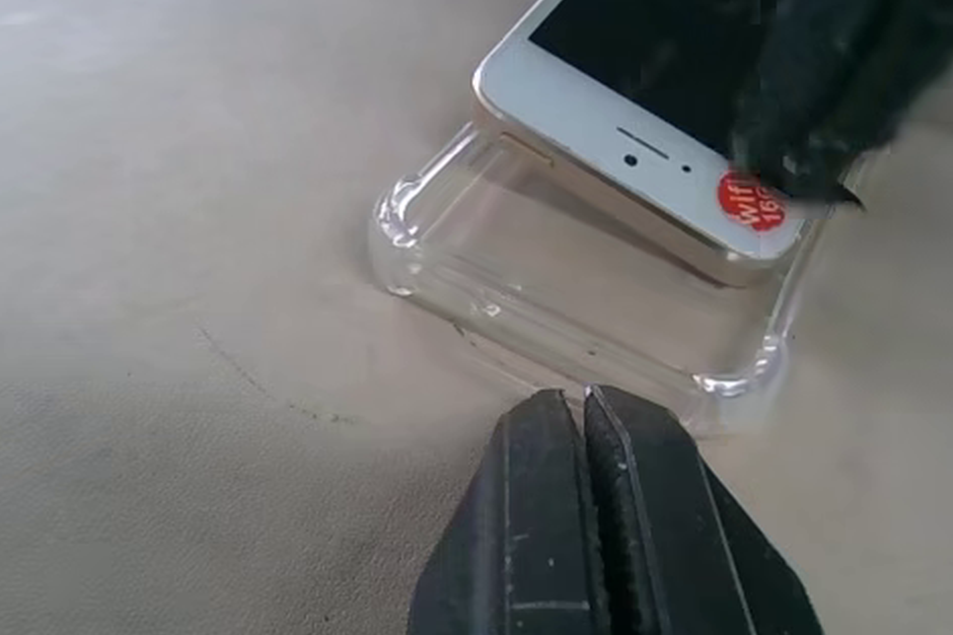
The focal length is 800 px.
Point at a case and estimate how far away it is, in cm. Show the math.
Pixel: (566, 301)
Edge pixels: (374, 213), (789, 330)
Apparent span = √((789 - 374)² + (330 - 213)²) = 431 px
Real span ≈ 6.3 cm
Distance from the camera = focal length × real span / apparent span = 800 × 6.3 / 431 = 11.7 cm
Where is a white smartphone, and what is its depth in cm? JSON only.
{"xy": [619, 72], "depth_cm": 12.2}
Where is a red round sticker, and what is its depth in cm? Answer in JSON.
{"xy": [741, 197], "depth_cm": 11.2}
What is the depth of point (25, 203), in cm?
11.5
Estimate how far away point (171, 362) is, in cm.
10.4
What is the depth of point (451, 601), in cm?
6.3
